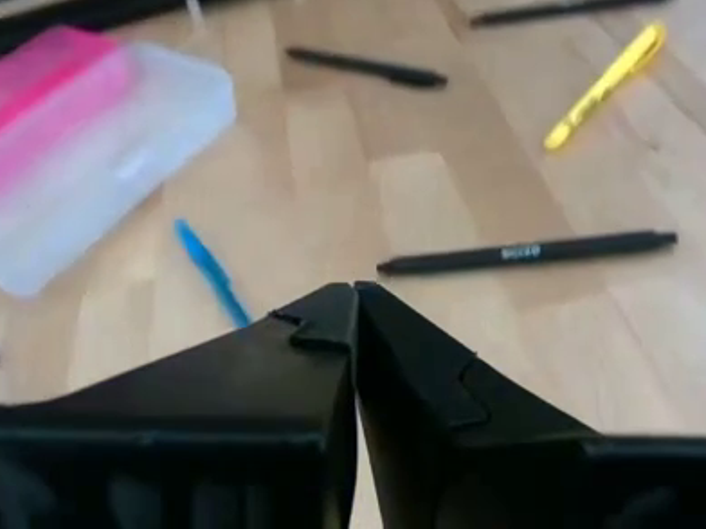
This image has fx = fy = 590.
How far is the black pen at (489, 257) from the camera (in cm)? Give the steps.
Real size: about 14.5 cm
Edges: (379, 269), (676, 238)
Apparent size = sqrt((676 - 379)^2 + (269 - 238)^2) = 299 px
Distance = focal length * real size / apparent size = 590 * 14.5 / 299 = 28.6 cm
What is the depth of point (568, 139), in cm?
35.0
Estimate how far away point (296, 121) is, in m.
0.43
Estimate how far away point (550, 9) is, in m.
0.44
